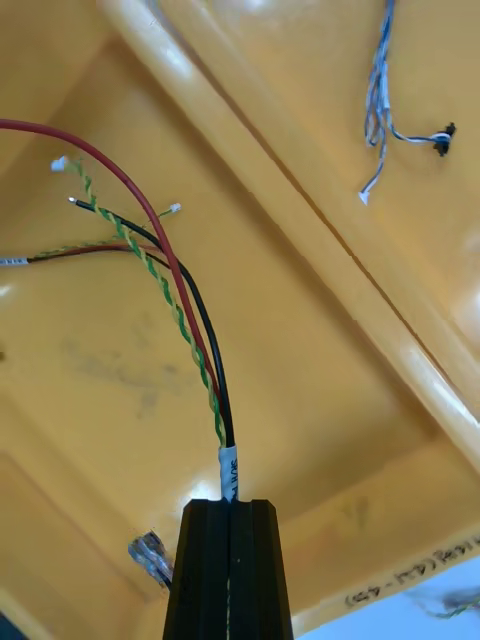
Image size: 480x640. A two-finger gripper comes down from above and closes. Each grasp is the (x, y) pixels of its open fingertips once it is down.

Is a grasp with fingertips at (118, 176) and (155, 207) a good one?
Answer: No

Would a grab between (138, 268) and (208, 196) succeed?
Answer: Yes

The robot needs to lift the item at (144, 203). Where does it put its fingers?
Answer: [[126, 213], [148, 170]]

